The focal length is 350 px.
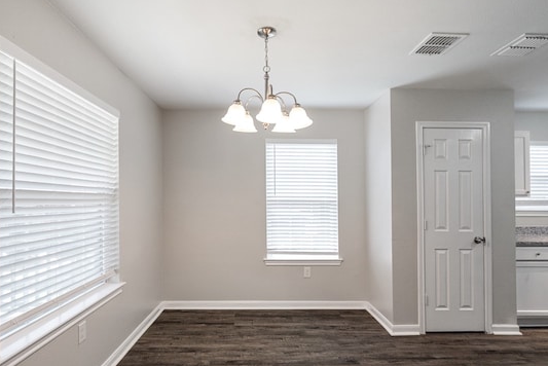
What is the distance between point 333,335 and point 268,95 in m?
2.64

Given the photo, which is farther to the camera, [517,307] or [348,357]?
[517,307]

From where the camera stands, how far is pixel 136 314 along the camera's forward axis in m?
3.52

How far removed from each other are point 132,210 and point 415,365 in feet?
9.71

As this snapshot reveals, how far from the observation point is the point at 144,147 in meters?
3.88

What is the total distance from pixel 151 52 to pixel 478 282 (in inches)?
151

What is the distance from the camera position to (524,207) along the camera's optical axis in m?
4.59

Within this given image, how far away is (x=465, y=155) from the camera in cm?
371

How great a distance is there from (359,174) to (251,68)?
2211mm

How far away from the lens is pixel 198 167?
461 cm

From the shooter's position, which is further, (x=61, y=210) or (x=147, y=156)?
(x=147, y=156)

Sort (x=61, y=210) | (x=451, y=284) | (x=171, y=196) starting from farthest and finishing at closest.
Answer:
(x=171, y=196), (x=451, y=284), (x=61, y=210)

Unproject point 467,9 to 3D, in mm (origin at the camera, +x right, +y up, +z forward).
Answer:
(1183, 1059, 2184)

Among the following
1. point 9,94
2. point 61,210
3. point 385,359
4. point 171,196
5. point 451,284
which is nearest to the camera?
point 9,94

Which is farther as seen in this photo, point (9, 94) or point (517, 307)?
point (517, 307)

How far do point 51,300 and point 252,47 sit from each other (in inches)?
86.7

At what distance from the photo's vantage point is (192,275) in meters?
4.55

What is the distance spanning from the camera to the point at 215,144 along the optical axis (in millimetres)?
4624

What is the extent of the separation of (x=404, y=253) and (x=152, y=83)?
10.3 ft

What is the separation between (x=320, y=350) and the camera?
10.7ft

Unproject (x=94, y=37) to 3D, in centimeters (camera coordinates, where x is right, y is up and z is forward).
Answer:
(-130, 105, 256)

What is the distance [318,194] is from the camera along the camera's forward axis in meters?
4.67

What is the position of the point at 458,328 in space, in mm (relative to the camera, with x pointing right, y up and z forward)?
(1932, -1529, 3638)
